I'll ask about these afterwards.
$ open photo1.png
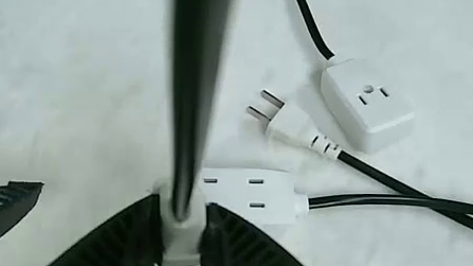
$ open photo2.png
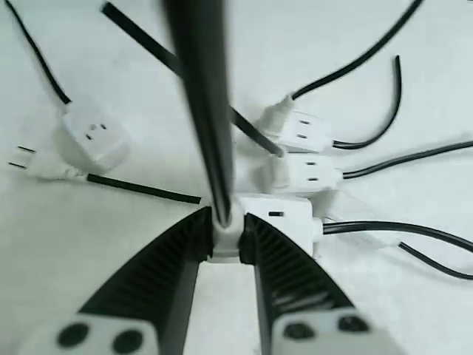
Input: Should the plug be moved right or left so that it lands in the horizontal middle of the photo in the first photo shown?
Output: left
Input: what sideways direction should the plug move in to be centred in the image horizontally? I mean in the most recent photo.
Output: right
